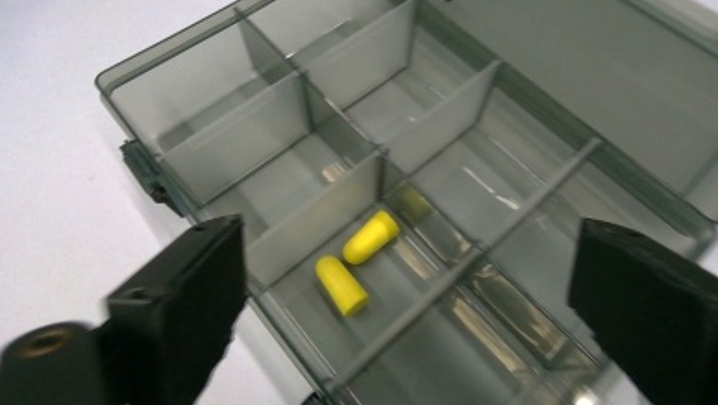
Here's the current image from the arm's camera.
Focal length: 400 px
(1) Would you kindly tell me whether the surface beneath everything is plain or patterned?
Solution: Plain white
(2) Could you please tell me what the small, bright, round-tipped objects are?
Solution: They look like foam earplugs.
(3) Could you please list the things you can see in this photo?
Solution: A see-through grey compartment box with two yellow foam earplugs in it sits on a white surface, with dark gripper fingers at the photo's edges.
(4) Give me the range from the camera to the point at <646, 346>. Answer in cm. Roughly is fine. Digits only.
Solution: 7
